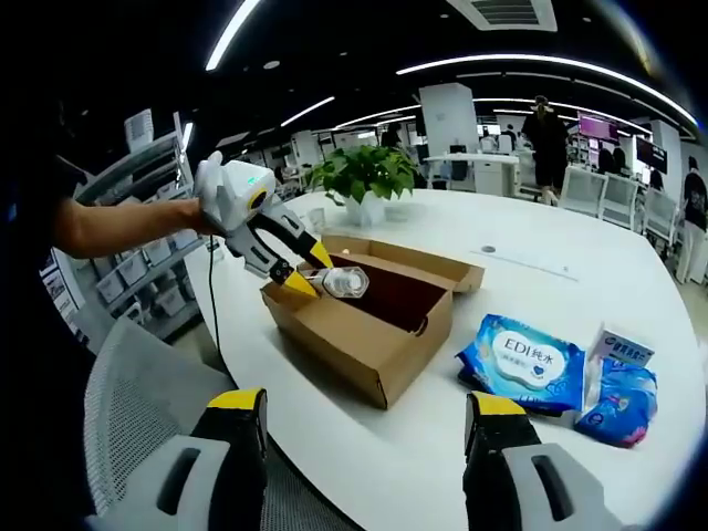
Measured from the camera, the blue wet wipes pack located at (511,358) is 9.5 inches away.
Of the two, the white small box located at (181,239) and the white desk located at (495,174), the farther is the white desk.
